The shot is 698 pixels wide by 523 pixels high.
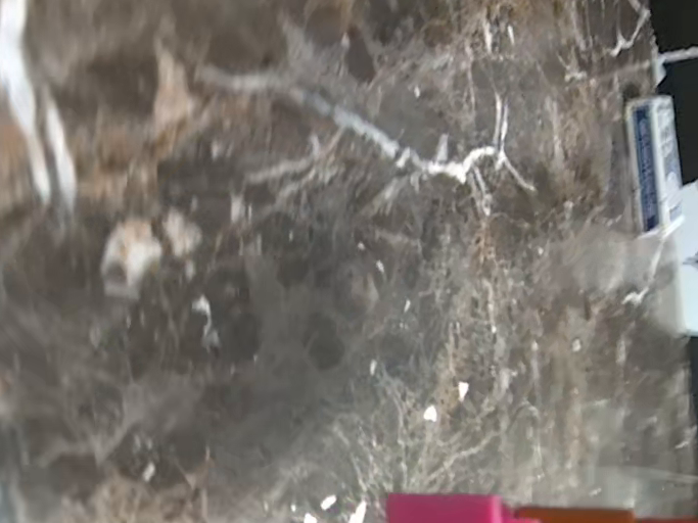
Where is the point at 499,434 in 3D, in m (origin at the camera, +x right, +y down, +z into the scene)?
(0.059, 0.067, 0.293)

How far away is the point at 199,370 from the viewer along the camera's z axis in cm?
14.7

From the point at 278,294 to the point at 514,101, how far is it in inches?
8.04

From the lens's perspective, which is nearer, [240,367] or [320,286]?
[240,367]

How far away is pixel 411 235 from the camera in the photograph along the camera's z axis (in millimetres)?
240

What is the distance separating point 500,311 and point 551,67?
5.93 inches

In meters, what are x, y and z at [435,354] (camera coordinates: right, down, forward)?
(0.028, 0.031, 0.248)

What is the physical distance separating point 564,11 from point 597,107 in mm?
72

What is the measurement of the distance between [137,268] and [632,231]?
0.461 m

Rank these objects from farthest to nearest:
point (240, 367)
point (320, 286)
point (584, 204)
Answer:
1. point (584, 204)
2. point (320, 286)
3. point (240, 367)

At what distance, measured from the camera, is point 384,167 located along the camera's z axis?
0.227m

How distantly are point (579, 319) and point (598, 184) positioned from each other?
9.9cm

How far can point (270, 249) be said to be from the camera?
0.173 m

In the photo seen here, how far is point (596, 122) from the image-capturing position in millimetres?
468

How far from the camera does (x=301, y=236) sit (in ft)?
0.607

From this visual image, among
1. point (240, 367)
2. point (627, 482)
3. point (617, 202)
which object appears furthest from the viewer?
point (617, 202)

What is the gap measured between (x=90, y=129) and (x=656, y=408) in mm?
529

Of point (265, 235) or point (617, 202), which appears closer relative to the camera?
point (265, 235)

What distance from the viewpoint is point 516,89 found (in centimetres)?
34.4

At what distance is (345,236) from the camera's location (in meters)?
0.204

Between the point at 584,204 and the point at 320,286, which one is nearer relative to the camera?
the point at 320,286

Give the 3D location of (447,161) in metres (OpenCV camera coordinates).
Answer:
(0.034, -0.035, 0.270)

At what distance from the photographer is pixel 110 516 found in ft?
0.406
